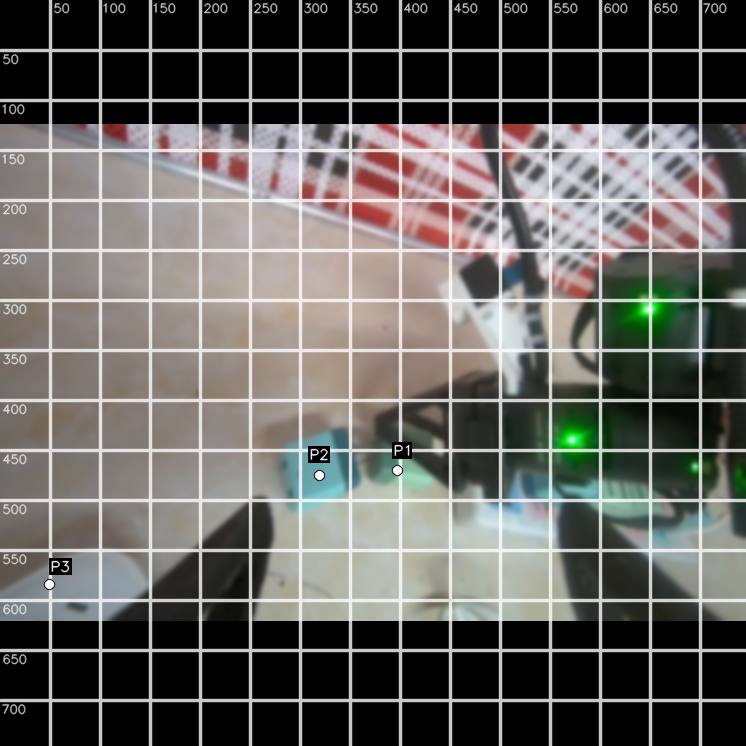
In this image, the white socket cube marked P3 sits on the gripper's left.
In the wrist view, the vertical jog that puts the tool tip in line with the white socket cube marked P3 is 6.2cm down.
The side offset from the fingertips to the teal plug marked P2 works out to 6.2cm to the left.
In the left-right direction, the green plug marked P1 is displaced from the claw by 1.2cm to the left.
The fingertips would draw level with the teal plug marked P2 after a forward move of 9.0cm.
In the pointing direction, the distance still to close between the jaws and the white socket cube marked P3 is 1.7cm.
